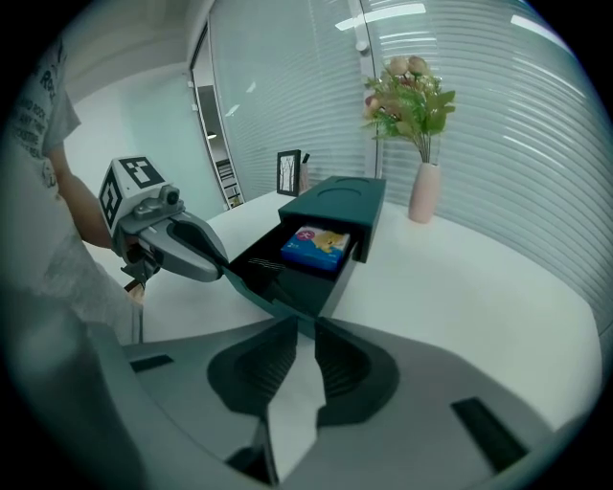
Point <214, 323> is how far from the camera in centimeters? 15.6 cm
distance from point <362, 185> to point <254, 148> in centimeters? 74.7 cm
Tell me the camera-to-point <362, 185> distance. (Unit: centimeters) 29.1 cm
